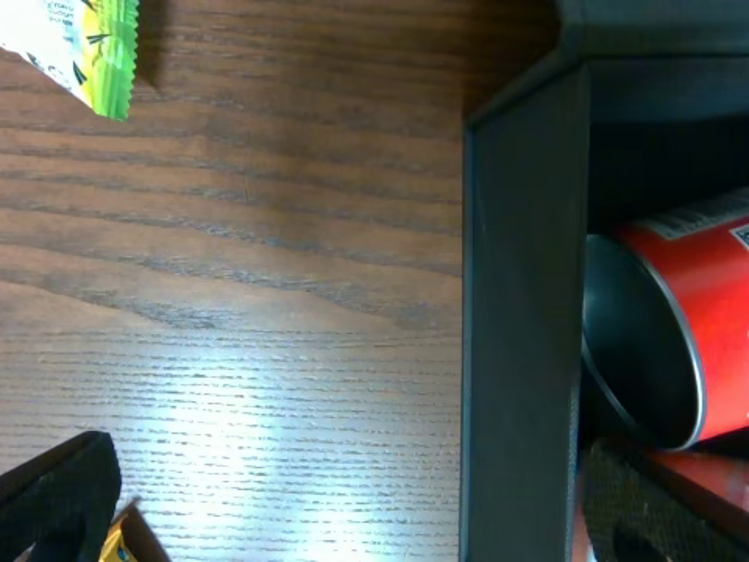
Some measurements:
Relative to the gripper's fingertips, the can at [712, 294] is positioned 9.2 cm right, 1.4 cm up and 4.1 cm forward.
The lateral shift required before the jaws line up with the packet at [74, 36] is 7.7 cm left.
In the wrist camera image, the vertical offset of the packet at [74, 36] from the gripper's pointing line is 7.2 cm up.
